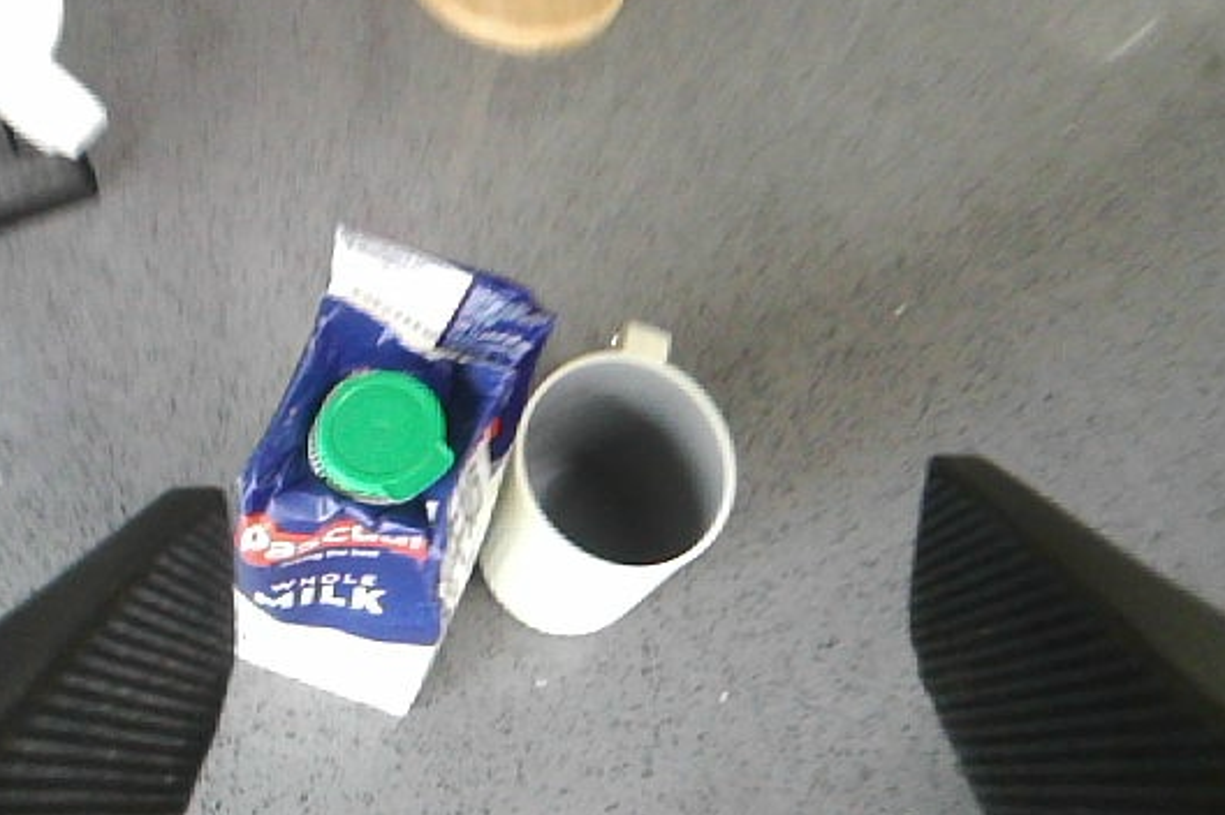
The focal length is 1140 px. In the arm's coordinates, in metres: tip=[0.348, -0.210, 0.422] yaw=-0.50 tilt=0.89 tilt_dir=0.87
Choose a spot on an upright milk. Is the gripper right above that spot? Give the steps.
Upright milk: at (387, 494)
Spot straight below the gripper: (327, 809)
Gap right in the image: about -0.008 m (as if seen from straight overhead; perspective puts the point's pixel right of the landing spot)
Gap up in the image: about 0.060 m
Image right, in the arm's axes = (cos(yaw), sin(yaw)) = (cos(-0.50), sin(-0.50)) = (0.878, -0.479)
Image up, in the arm's axes = (-sin(yaw), cos(yaw)) = (0.479, 0.878)
Move = gap right * image right + gap up * image up = -0.008 * (0.878, -0.479) + 0.060 * (0.479, 0.878) = (0.022, 0.057) m
Target = tip + move = (0.348, -0.210) + (0.022, 0.057) = (0.370, -0.153) m
Distance to move = sqrt(0.022^2 + 0.057^2) = 0.061 m
Lined up (within 0.02 m)? 0.061 >= 0.02, so no
